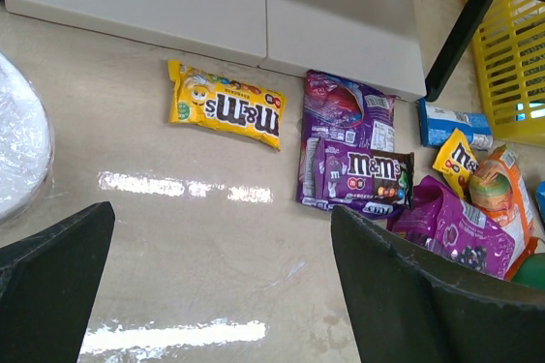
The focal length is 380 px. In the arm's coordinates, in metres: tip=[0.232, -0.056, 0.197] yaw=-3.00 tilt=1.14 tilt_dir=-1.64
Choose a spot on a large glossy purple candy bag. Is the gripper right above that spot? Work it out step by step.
Large glossy purple candy bag: pixel (442, 224)
Where the gripper would land: (135, 231)
Gap right in the image ≈ 0.300 m
Gap up in the image ≈ 0.010 m
Image right, in the arm's axes = (cos(yaw), sin(yaw)) = (cos(-3.00), sin(-3.00)) = (-0.990, -0.141)
Image up, in the arm's axes = (-sin(yaw), cos(yaw)) = (0.141, -0.990)
Move = gap right × image right + gap up × image up = 0.300 × (-0.990, -0.141) + 0.010 × (0.141, -0.990) = (-0.296, -0.052) m
New position = tip + move = (0.232, -0.056) + (-0.296, -0.052) = (-0.064, -0.108) m
Distance to move = √((-0.296)² + (-0.052)²) = 0.301 m
Lined up (within 0.02 m)? 0.301 ≥ 0.02, so no
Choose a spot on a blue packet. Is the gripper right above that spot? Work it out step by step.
Blue packet: pixel (439, 122)
Where the gripper would land: (135, 231)
Gap right in the image ≈ 0.370 m
Gap up in the image ≈ 0.142 m
Image right, in the arm's axes = (cos(yaw), sin(yaw)) = (cos(-3.00), sin(-3.00)) = (-0.990, -0.141)
Image up, in the arm's axes = (-sin(yaw), cos(yaw)) = (0.141, -0.990)
Move = gap right × image right + gap up × image up = 0.370 × (-0.990, -0.141) + 0.142 × (0.141, -0.990) = (-0.346, -0.193) m
New position = tip + move = (0.232, -0.056) + (-0.346, -0.193) = (-0.114, -0.249) m
Distance to move = √((-0.346)² + (-0.193)²) = 0.396 m
Lined up (within 0.02 m)? 0.396 ≥ 0.02, so no
